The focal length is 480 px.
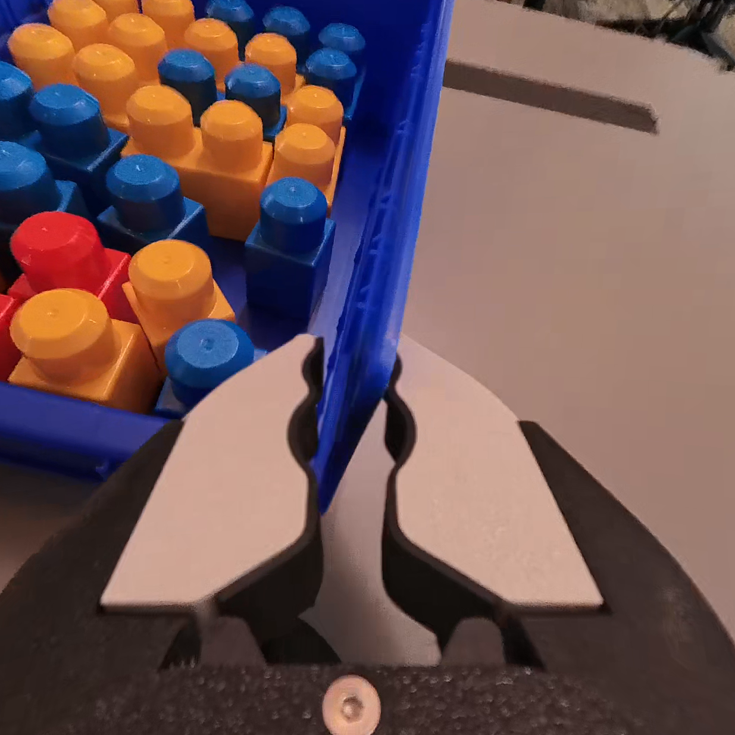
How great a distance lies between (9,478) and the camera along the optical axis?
0.17m

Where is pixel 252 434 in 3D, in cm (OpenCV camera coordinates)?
(-2.2, 1.3, 9.0)

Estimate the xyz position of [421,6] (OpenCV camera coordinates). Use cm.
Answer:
(2.9, -20.1, 27.2)

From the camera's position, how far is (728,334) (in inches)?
11.13

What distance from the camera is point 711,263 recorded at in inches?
12.46

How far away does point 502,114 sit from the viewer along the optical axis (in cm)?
37.2

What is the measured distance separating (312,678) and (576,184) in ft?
1.18

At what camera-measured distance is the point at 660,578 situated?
67mm

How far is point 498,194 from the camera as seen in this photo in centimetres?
31.5

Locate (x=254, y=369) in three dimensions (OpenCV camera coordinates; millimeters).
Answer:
(-27, 1, 109)

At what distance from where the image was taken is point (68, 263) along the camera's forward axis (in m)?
0.16

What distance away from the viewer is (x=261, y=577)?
0.07 metres

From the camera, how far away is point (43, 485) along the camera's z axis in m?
0.17
